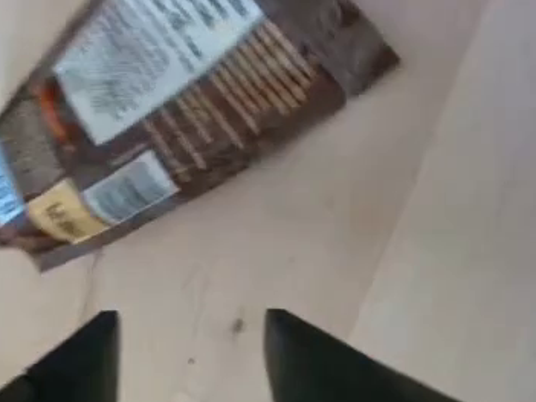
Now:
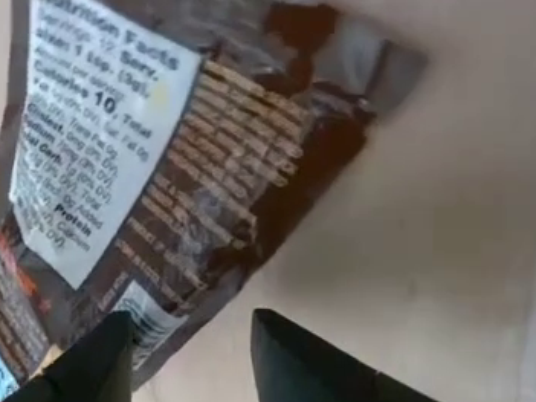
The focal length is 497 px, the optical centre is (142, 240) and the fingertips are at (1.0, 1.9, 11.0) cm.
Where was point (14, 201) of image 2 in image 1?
[64, 68]
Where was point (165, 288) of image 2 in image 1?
[173, 161]
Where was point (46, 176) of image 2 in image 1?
[105, 57]
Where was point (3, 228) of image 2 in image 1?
[43, 80]
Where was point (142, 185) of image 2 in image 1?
[181, 89]
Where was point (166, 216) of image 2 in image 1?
[191, 114]
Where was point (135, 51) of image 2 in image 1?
out of view
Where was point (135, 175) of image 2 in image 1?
[177, 80]
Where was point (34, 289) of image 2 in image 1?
[63, 135]
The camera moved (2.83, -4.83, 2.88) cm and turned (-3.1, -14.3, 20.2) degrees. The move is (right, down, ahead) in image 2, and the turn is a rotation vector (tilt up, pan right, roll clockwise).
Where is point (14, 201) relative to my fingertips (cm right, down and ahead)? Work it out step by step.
Same point in image 1: (64, 68)
Lens distortion: small
With the camera's turn undone = (64, 68) rotated by (3.1, 14.3, -20.2) degrees = (127, 58)
Disparity in y = 58 − 201 = -143 px
Pixels from centre = 58 − 240 = -182 px
Depth = (focal length × move down − pixels from centre × move ahead) ÷ disparity = (497 × (-4.83) − (-182) × 2.88) ÷ (-143) = (-2400.51 − (-524.16)) ÷ (-143) = -1876.35 ÷ (-143) = 13.1 cm
Right of the camera = (x − centre x) × depth ÷ focal length = (14 − 142) × 13.1 ÷ 497 = -3.4 cm
Down from the camera = (y − centre y) × depth ÷ focal length = (201 − 240) × 13.1 ÷ 497 = -1.0 cm
From the fingertips = (right, down, depth) − fingertips = (-3.4, -1.0, 13.1) − (1.0, 1.9, 11.0) = (-4.4, -2.9, 2.1) cm
Between the fingers? no
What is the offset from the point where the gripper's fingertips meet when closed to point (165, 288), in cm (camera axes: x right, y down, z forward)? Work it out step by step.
Same point in image 1: (173, 161)
Lens distortion: small
With the camera's turn undone = (173, 161) rotated by (3.1, 14.3, -20.2) degrees = (264, 101)
Disparity in y = 101 − 288 = -187 px
Pixels from centre = 101 − 240 = -139 px
Depth = (focal length × move down − pixels from centre × move ahead) ÷ disparity = (497 × (-4.83) − (-139) × 2.88) ÷ (-187) = (-2400.51 − (-400.32)) ÷ (-187) = -2000.19 ÷ (-187) = 10.7 cm
Right of the camera = (x − centre x) × depth ÷ focal length = (165 − 142) × 10.7 ÷ 497 = 0.5 cm
Down from the camera = (y − centre y) × depth ÷ focal length = (288 − 240) × 10.7 ÷ 497 = 1.0 cm
From the fingertips = (right, down, depth) − fingertips = (0.5, 1.0, 10.7) − (1.0, 1.9, 11.0) = (-0.5, -0.9, -0.3) cm
Between the fingers? yes
